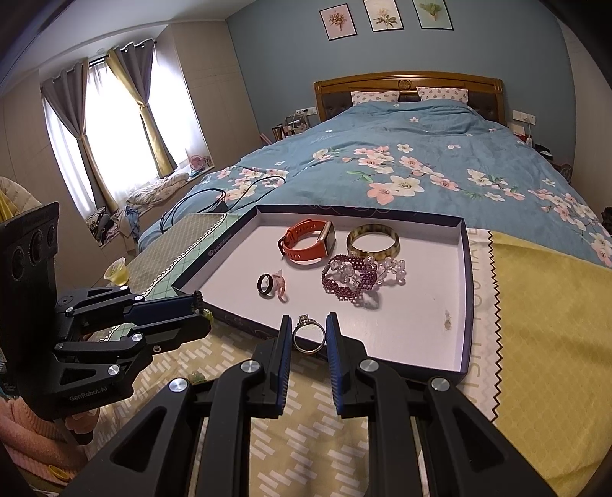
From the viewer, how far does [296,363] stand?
18.0 cm

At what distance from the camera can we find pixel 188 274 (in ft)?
0.868

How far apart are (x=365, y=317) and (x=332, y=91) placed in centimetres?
236.8

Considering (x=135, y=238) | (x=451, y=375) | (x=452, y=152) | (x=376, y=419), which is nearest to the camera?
(x=376, y=419)

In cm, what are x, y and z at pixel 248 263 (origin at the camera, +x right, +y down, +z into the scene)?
(-7.7, -0.2, 29.7)

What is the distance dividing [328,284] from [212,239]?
24.0 centimetres

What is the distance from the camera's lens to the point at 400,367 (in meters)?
0.131

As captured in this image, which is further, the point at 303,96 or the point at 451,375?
the point at 303,96

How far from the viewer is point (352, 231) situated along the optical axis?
28.1 cm

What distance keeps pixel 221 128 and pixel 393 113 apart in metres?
1.822

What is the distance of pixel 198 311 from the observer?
15.2cm

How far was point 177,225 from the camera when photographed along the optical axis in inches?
18.85

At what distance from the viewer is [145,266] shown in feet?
1.197

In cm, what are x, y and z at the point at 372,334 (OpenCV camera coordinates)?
(5.4, 5.7, 18.2)

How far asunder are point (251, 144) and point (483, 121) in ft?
8.270

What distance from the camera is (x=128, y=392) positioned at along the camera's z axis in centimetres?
8.4

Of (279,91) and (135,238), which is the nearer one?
(135,238)

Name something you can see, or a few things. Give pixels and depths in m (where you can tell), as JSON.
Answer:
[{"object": "blue floral bed", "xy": [401, 172], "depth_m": 0.565}, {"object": "silver ring", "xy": [309, 335]}, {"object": "yellow jelly cup", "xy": [117, 272], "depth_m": 0.324}]
